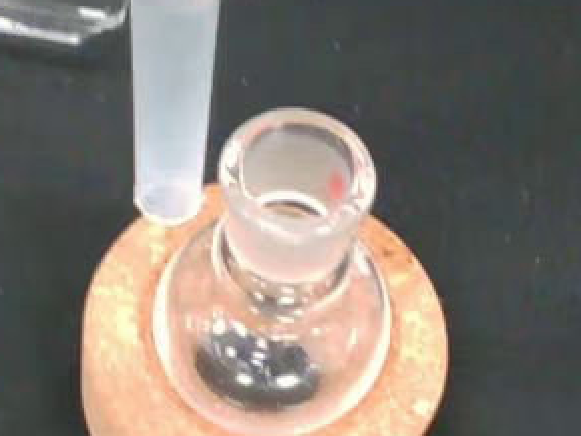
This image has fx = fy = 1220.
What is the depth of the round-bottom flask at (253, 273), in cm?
25.4
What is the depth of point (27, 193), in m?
0.304
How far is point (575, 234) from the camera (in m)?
0.322
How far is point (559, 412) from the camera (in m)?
0.294
